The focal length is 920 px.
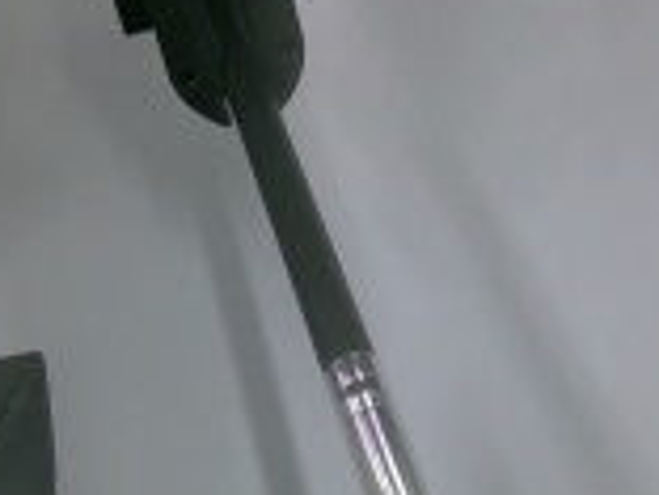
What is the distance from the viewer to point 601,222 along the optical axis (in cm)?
20.4

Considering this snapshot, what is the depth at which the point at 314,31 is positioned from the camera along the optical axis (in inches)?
9.46

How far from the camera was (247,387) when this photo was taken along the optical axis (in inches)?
7.67

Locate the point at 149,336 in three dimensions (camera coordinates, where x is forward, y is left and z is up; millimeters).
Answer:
(203, 40, -20)

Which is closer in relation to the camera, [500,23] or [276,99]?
[276,99]

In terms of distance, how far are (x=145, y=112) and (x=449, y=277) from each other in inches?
3.49

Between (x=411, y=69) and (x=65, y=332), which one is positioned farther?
(x=411, y=69)

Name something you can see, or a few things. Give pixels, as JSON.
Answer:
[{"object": "brush", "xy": [365, 412]}]

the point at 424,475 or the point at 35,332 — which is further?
the point at 35,332

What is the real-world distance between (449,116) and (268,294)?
0.202 feet

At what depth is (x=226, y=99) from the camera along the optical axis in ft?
0.55

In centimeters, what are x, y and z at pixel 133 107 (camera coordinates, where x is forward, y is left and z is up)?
(23.5, 4.9, 3.4)

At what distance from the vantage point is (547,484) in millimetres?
177

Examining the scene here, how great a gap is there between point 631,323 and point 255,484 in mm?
85

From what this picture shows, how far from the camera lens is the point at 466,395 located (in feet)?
0.62

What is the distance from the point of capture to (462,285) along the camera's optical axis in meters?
0.20

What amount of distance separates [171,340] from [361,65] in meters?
0.08

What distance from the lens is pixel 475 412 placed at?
18.6cm
